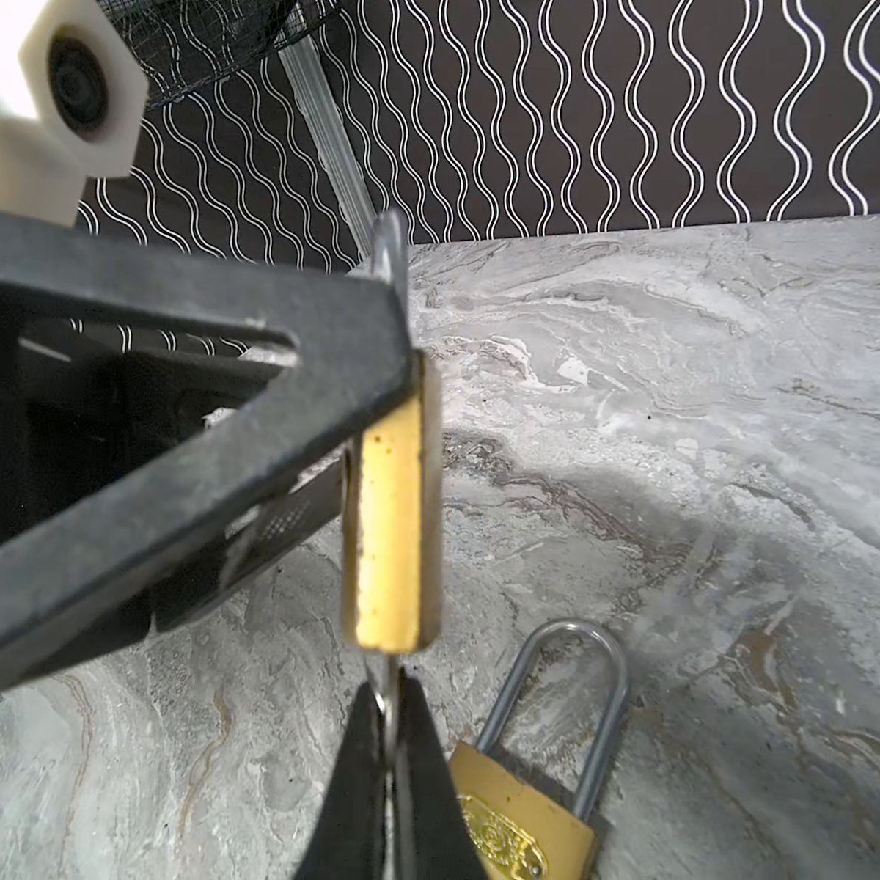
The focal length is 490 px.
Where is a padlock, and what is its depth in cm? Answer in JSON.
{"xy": [532, 838], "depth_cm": 16.9}
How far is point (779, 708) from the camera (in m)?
0.182
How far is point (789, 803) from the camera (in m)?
0.163
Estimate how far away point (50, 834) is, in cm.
25.9
